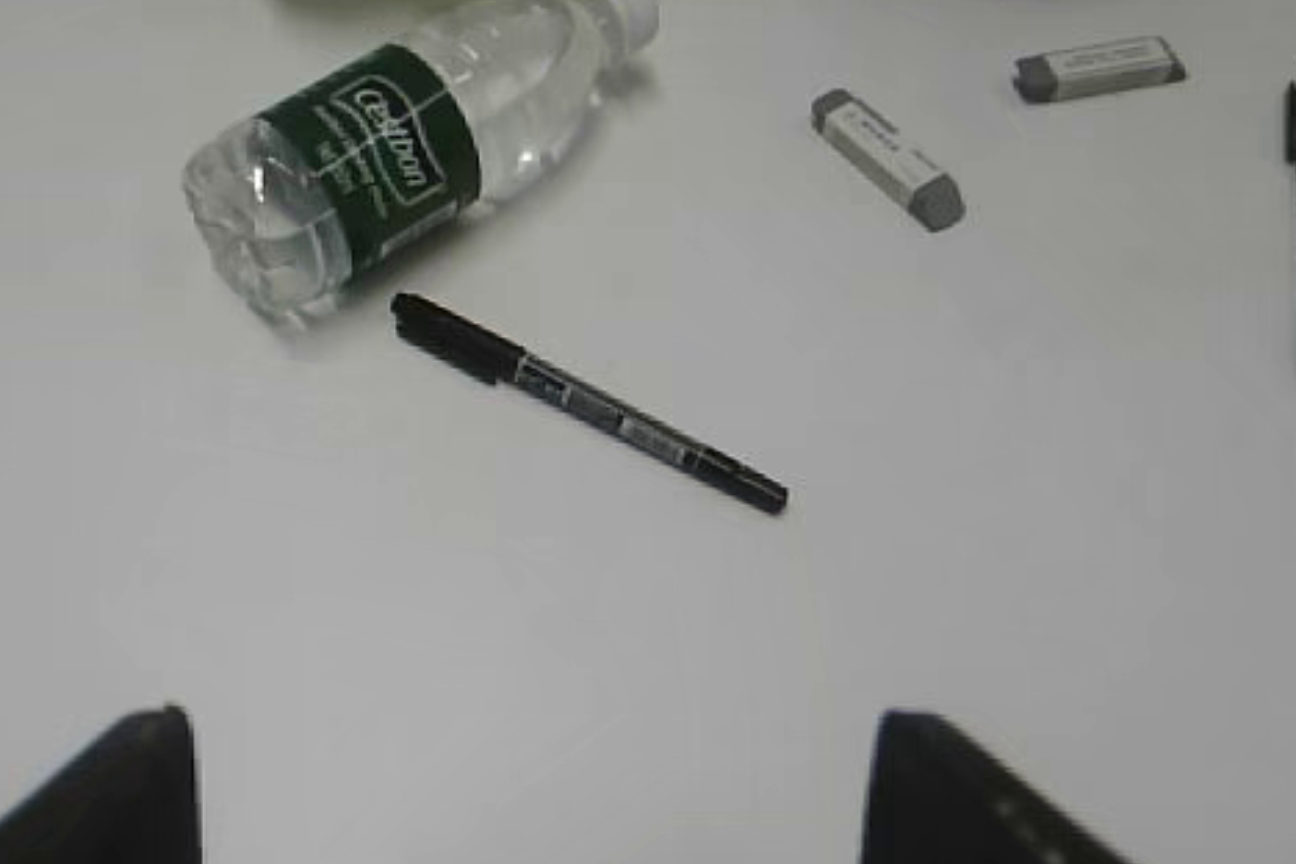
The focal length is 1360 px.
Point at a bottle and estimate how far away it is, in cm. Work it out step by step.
Pixel: (474, 103)
Opposite edges: (212, 254), (657, 12)
Size in the image = sqrt((657 - 212)**2 + (254 - 12)**2) = 507 px
True size ~ 17.7 cm
Distance = focal length * true size / size in the image = 1360 * 17.7 / 507 = 47.5 cm
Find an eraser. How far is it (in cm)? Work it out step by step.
Pixel: (862, 134)
Opposite edges: (821, 98), (957, 220)
Size in the image = sqrt((957 - 821)**2 + (220 - 98)**2) = 183 px
True size ~ 6.5 cm
Distance = focal length * true size / size in the image = 1360 * 6.5 / 183 = 48.3 cm
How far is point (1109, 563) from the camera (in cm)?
39.3
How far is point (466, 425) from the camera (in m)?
0.422
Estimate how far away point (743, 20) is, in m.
0.524
